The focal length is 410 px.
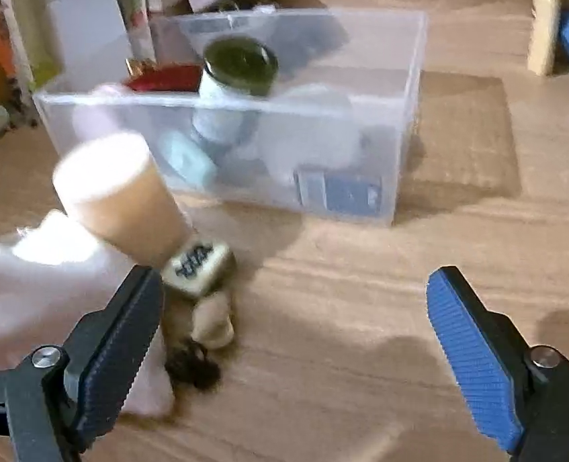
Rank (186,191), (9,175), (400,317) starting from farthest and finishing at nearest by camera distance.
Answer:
1. (9,175)
2. (186,191)
3. (400,317)

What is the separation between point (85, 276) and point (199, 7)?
318 mm

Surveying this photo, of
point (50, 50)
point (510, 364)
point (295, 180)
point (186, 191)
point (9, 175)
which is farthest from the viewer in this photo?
point (50, 50)

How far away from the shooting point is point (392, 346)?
0.17m

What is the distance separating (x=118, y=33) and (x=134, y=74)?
0.358 feet

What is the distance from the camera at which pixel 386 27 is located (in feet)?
0.92

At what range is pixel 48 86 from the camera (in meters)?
0.26

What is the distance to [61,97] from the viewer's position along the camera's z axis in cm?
24.2

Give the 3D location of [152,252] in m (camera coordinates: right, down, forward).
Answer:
(-0.066, 0.012, 0.203)

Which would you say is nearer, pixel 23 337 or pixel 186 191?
pixel 23 337

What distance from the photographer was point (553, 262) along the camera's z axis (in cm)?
18.4

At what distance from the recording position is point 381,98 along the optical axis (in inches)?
12.87

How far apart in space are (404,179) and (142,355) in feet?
0.65

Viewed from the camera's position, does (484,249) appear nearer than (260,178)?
Yes

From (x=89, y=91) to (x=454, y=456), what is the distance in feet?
1.10

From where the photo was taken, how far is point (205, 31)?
1.125 feet

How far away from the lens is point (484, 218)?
0.704ft

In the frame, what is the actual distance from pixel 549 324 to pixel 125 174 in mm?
207

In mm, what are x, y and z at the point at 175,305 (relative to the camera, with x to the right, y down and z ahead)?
(-55, 39, 205)

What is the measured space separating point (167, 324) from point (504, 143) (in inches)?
9.67

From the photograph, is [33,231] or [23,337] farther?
[33,231]

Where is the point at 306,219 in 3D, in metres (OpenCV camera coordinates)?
(0.013, -0.006, 0.237)

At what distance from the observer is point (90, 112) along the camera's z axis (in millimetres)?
240
